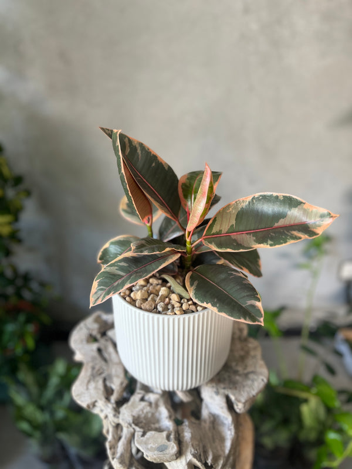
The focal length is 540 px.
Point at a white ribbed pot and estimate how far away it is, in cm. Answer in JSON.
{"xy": [171, 345], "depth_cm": 67.4}
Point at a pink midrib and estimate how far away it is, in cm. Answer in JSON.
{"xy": [259, 229], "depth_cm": 64.6}
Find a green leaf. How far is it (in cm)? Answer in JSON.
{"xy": [264, 222], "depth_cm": 64.3}
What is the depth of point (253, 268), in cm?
71.6
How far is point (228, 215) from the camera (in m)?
0.660
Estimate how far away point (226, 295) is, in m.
0.642
